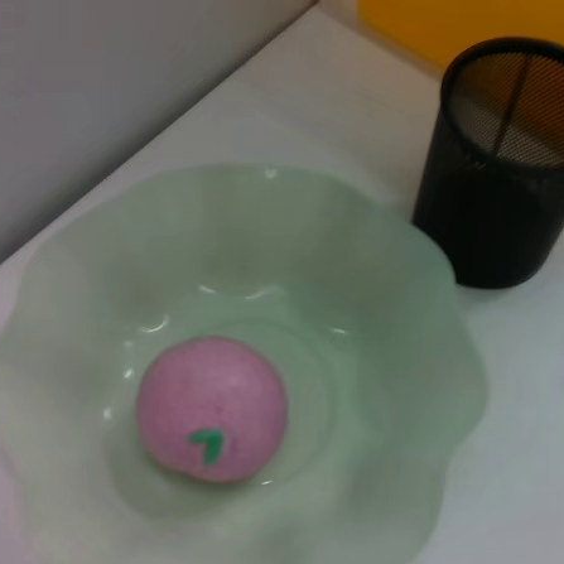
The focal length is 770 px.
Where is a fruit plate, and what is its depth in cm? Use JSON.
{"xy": [278, 259], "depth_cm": 40.9}
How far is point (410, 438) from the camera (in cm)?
35.2
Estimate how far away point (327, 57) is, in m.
0.51
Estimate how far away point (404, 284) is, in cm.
37.7
